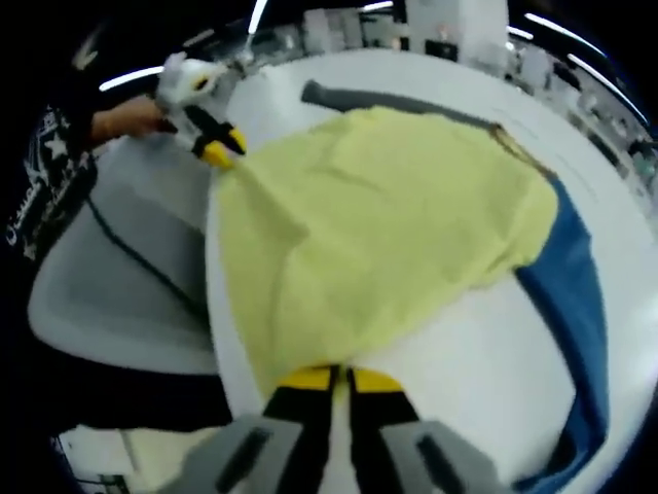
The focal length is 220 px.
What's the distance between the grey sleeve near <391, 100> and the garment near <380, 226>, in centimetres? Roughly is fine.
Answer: ~31 centimetres
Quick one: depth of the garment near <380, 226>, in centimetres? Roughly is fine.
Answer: Depth: 16 centimetres.
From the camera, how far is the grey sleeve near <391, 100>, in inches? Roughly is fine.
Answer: Approximately 12 inches.
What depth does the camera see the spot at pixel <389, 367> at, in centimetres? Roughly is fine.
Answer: That's 12 centimetres.
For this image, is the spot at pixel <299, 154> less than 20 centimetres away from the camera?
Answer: Nope
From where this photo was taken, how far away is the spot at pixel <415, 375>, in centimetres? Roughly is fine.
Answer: 11 centimetres or so.
